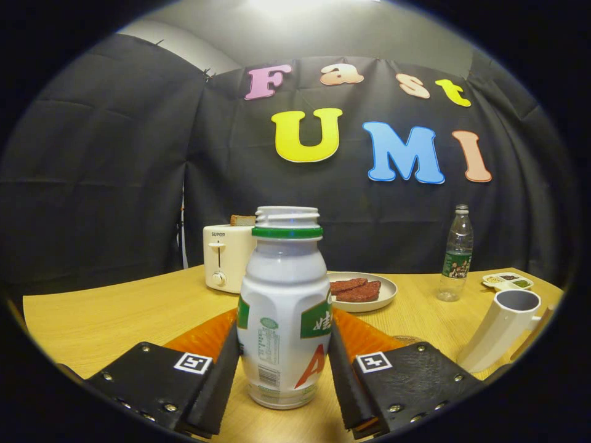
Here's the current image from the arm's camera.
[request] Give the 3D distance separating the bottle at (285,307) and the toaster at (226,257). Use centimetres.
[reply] 32.1 cm.
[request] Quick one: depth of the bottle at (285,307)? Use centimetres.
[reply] 8.8 cm.
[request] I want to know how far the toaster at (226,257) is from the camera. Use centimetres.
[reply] 37.9 cm.
